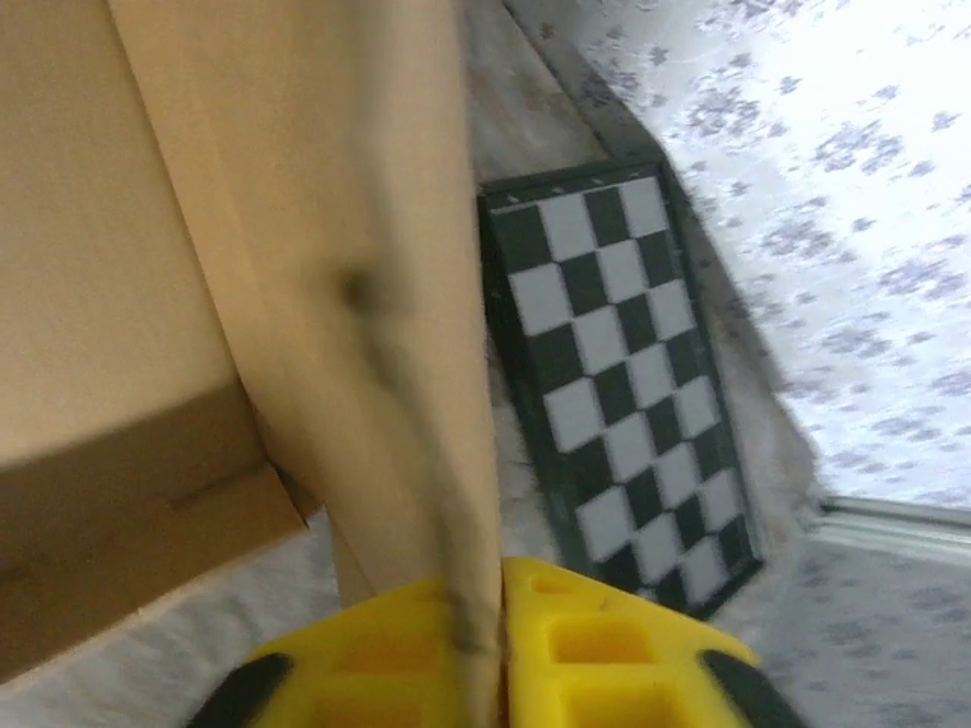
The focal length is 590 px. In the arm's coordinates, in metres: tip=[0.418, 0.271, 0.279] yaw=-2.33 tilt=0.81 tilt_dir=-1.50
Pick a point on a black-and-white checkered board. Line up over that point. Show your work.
Black-and-white checkered board: pixel (622, 378)
Spot straight below the gripper: (222, 496)
Gap right in the picture ~ 0.260 m
Gap up in the picture ~ 0.065 m
Picture right, in the arm's axes = (cos(yaw), sin(yaw)) = (cos(-2.33), sin(-2.33)) = (-0.688, -0.725)
Picture up, in the arm's axes = (-sin(yaw), cos(yaw)) = (0.725, -0.688)
Move = gap right * picture right + gap up * picture up = 0.260 * (-0.688, -0.725) + 0.065 * (0.725, -0.688) = (-0.132, -0.233) m
New position = tip + move = (0.418, 0.271) + (-0.132, -0.233) = (0.286, 0.038) m
Length of the move = sqrt((-0.132)**2 + (-0.233)**2) = 0.268 m
Already lined up (within 0.02 m)? 0.268 >= 0.02, so no
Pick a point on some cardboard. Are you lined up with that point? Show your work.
Cardboard: pixel (119, 122)
Spot straight below the gripper: (222, 496)
Gap right in the picture ~ -0.050 m
Gap up in the picture ~ 0.146 m
Picture right, in the arm's axes = (cos(yaw), sin(yaw)) = (cos(-2.33), sin(-2.33)) = (-0.688, -0.725)
Picture up, in the arm's axes = (-sin(yaw), cos(yaw)) = (0.725, -0.688)
Move = gap right * picture right + gap up * picture up = -0.050 * (-0.688, -0.725) + 0.146 * (0.725, -0.688) = (0.140, -0.064) m
New position = tip + move = (0.418, 0.271) + (0.140, -0.064) = (0.558, 0.207) m
Length of the move = sqrt(0.140**2 + (-0.064)**2) = 0.154 m
Lined up (within 0.02 m)? 0.154 >= 0.02, so no
